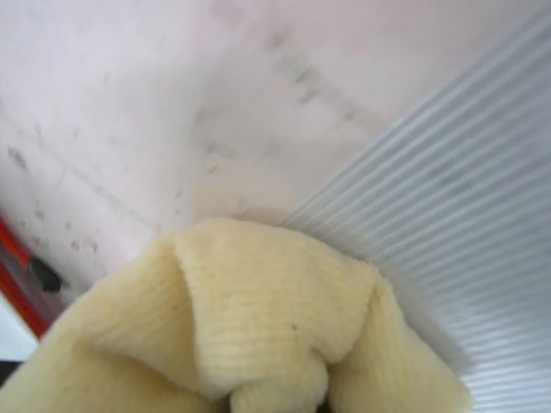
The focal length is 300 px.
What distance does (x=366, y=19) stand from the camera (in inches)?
2.02

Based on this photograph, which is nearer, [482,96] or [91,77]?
[482,96]

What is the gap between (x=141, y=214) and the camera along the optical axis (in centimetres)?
10.4

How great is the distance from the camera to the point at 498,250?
63mm

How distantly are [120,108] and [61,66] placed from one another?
0.02 meters

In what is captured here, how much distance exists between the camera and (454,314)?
76mm

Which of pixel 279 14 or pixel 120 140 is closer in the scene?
pixel 279 14

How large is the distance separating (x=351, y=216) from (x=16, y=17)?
10.3 cm

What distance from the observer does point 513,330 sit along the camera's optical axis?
71 mm

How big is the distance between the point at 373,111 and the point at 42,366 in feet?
0.28

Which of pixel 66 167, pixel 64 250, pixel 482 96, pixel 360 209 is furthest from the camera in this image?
pixel 64 250

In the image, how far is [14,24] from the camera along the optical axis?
0.272 ft

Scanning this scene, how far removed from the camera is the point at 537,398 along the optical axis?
7.9 centimetres

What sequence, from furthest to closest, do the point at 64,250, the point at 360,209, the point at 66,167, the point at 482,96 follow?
the point at 64,250
the point at 66,167
the point at 360,209
the point at 482,96

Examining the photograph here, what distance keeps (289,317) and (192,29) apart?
0.06m

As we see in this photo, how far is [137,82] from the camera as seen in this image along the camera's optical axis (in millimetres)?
77

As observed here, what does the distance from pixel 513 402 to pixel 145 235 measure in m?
0.12

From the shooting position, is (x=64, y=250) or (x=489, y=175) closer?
(x=489, y=175)

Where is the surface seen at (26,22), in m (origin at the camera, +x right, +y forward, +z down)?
(-0.068, 0.081, -0.047)

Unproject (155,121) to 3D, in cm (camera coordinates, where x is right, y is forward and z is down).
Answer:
(-3.3, 8.1, -2.2)

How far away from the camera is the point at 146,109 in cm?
8.0

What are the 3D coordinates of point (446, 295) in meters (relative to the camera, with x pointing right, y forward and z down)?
(0.041, 0.074, 0.020)

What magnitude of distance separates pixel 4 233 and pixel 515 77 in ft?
0.69
